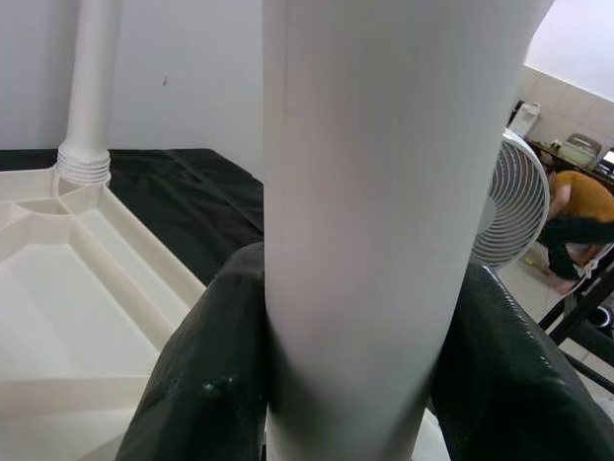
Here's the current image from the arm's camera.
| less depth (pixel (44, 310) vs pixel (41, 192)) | Pixel (44, 310) |
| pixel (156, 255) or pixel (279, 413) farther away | Pixel (156, 255) |
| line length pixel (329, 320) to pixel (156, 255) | 15.6 in |
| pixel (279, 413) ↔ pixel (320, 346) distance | 0.8 in |
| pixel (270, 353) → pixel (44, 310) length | 13.0 in |
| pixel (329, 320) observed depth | 2.3 in |
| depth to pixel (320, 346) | 2.4 in |
